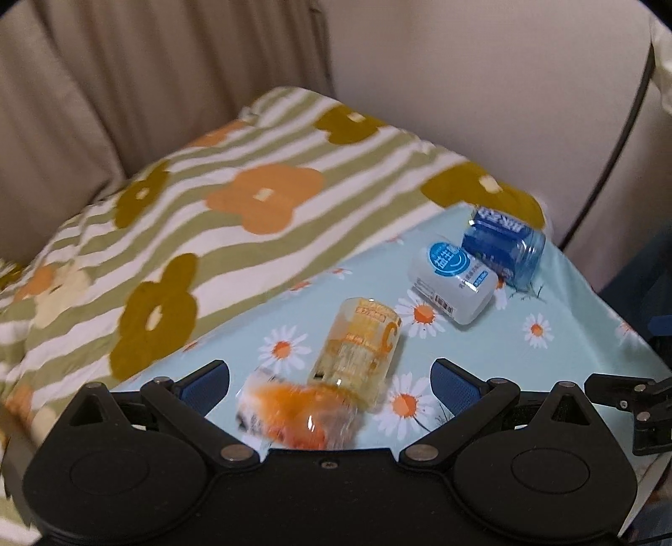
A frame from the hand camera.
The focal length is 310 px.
Q1. how far away is the spot at pixel (82, 326) from the camera in this shot
Answer in inches. Round it.
A1. 24 in

Q2. What's the distance from my viewpoint to the spot at pixel (419, 391) in inches? Round it.
A2. 10 in

Q3. What is the distance between the camera and the spot at pixel (176, 182) in inches? Round it.
A3. 31 in

